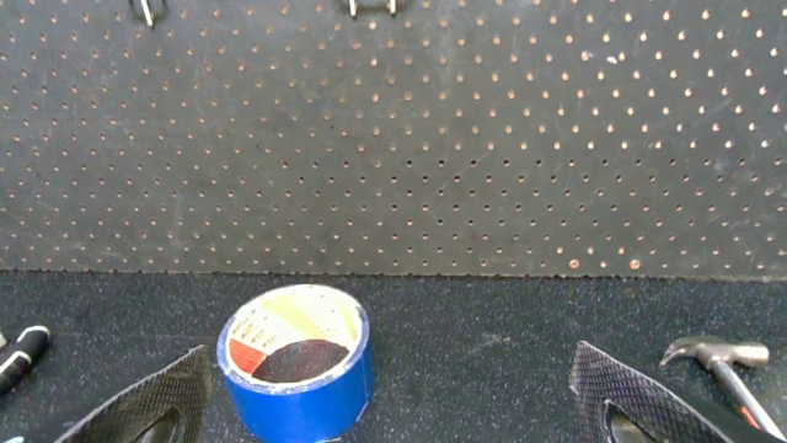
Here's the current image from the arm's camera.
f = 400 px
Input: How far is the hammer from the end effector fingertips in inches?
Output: 10.7 inches
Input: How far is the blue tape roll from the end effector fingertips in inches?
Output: 5.8 inches
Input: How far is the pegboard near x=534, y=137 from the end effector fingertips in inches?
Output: 10.3 inches
